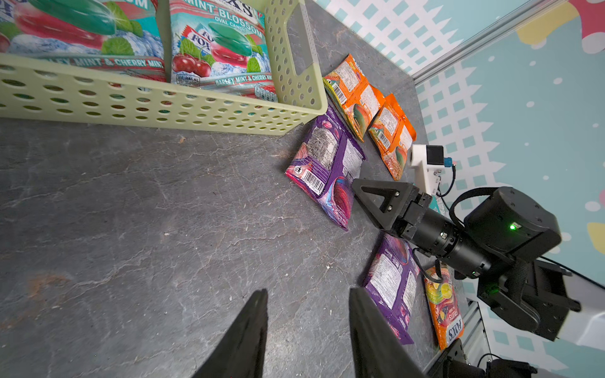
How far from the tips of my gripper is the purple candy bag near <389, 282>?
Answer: 313mm.
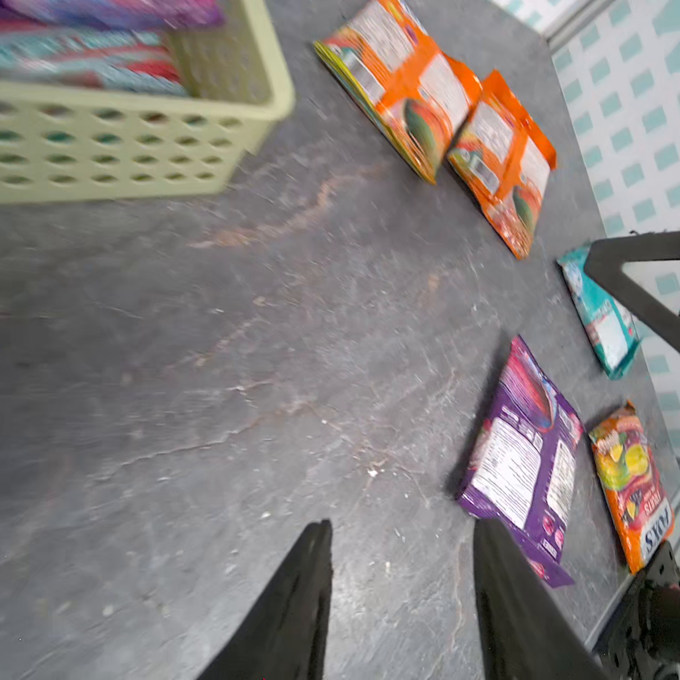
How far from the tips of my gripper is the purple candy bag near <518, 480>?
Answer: 244mm.
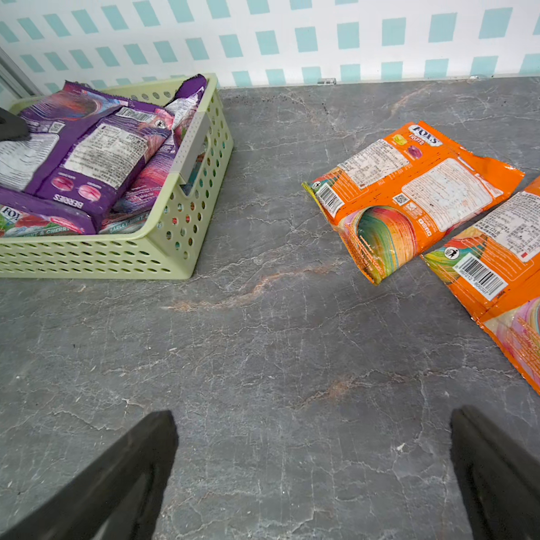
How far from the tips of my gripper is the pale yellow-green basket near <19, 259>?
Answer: 367mm.
